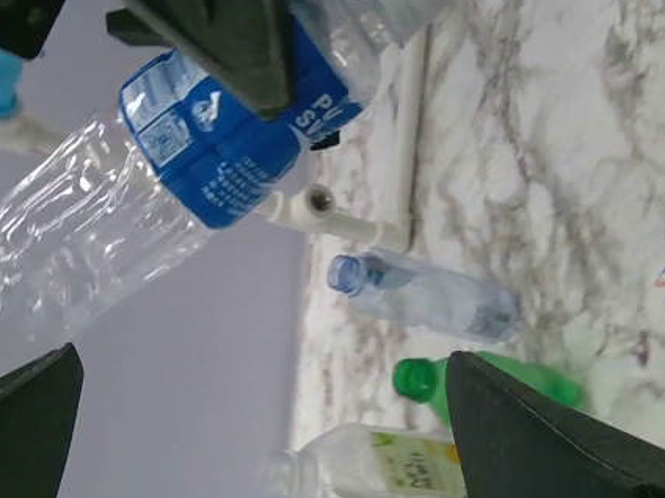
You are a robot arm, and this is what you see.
Measured from the camera, the point at (512, 256) is 586 mm away.
The estimated depth of the point at (77, 157) from the camera is 218 mm.
Between the point at (421, 179) and the point at (576, 52), the distance is 215 mm.
The camera's distance to the point at (421, 179) comes out to 737 mm.
Of the pair the point at (576, 52) and the point at (325, 415), the one farther out is the point at (325, 415).
The distance of the point at (325, 415) from the point at (35, 459) is about 687 mm.
From the viewpoint of this photo, the point at (35, 459) is 116 mm away.
